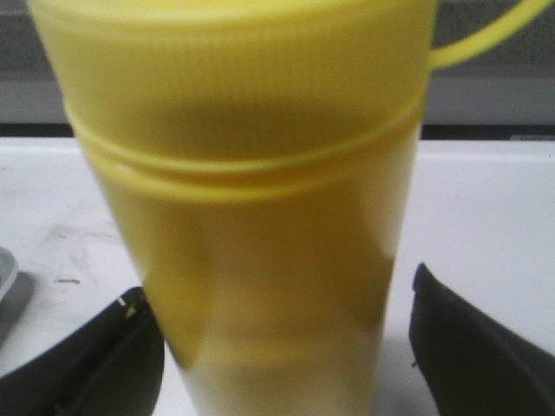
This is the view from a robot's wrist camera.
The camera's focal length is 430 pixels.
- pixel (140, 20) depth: 0.060 m
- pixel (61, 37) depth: 0.070 m
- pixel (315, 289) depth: 0.090 m
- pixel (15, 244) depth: 0.256 m
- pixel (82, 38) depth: 0.064 m
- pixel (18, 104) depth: 0.332 m
